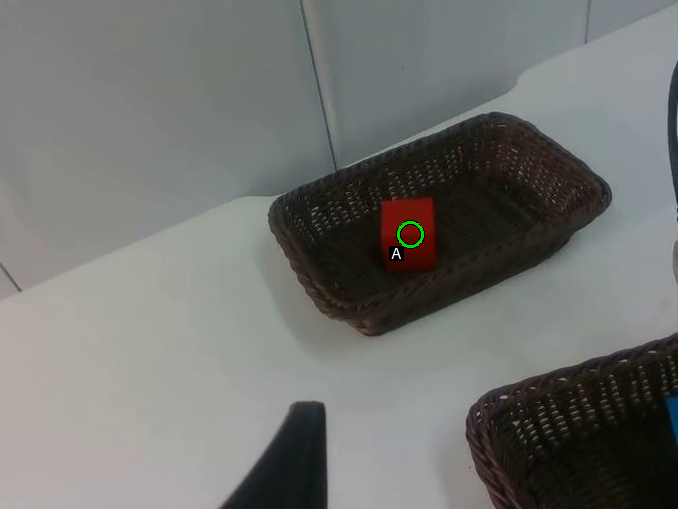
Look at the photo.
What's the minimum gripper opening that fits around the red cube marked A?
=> Approx. 2.0in.
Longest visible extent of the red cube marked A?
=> Approx. 2.8in.
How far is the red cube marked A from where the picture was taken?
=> Approx. 23.5in.
